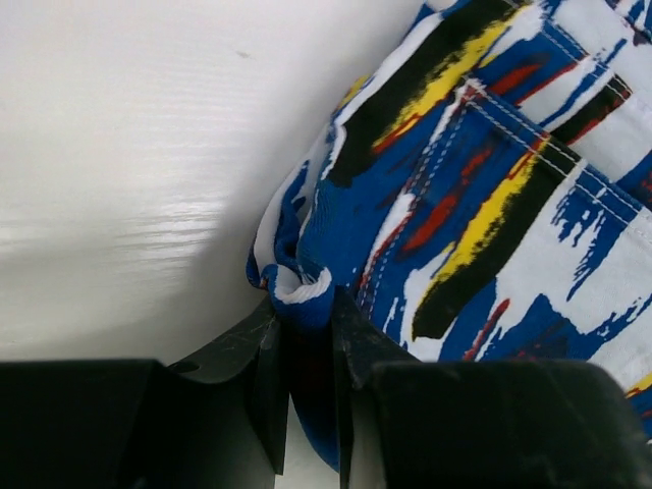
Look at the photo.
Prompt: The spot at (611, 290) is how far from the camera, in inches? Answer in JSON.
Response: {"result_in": 7.8}

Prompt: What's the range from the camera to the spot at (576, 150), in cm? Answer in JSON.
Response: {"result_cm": 19.4}

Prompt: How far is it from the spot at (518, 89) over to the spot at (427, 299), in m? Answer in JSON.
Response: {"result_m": 0.106}

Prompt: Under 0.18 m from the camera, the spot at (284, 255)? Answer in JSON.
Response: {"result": true}

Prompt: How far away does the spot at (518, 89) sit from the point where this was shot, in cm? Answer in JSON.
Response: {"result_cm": 18.2}

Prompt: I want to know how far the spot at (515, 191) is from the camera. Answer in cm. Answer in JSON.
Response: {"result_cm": 17.9}

